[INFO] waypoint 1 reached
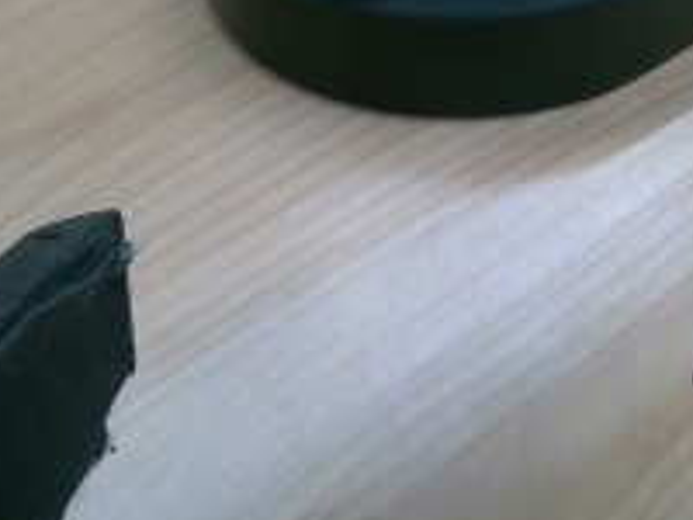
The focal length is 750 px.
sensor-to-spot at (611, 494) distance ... 13cm.
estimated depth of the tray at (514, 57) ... 16cm.
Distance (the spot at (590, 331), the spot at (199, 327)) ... 8cm.
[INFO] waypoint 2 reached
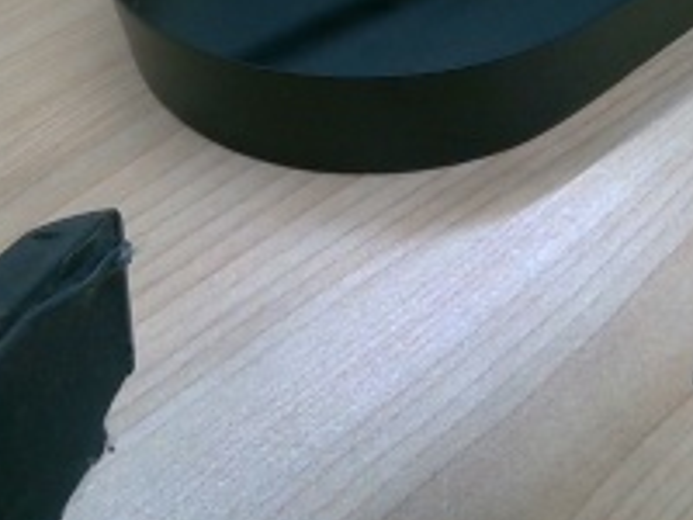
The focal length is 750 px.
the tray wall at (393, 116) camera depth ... 16cm.
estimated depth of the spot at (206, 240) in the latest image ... 17cm.
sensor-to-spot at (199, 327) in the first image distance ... 15cm.
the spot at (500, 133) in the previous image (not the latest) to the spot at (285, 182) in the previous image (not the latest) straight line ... 5cm.
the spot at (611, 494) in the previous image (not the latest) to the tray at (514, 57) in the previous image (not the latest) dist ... 9cm.
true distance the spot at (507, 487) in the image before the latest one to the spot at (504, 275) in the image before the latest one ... 4cm.
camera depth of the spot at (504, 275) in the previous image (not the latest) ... 15cm.
